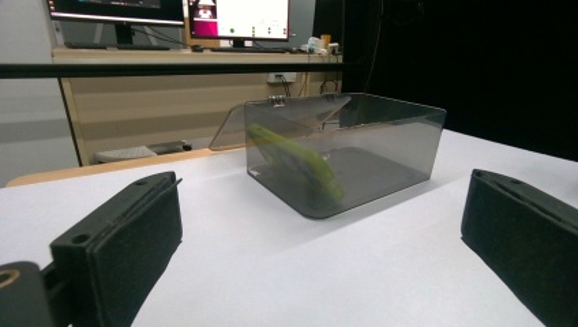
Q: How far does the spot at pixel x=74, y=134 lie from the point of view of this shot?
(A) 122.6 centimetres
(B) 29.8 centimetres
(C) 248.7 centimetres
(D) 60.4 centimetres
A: (A) 122.6 centimetres
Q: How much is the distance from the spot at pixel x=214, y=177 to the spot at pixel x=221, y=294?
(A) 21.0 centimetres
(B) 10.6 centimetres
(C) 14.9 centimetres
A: (A) 21.0 centimetres
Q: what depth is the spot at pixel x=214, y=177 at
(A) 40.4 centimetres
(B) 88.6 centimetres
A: (A) 40.4 centimetres
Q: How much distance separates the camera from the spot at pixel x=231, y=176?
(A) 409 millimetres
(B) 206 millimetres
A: (A) 409 millimetres
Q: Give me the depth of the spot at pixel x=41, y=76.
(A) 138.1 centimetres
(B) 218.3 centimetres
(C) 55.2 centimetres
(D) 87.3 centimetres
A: (D) 87.3 centimetres
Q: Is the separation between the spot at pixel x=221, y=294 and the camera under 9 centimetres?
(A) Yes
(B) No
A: (B) No
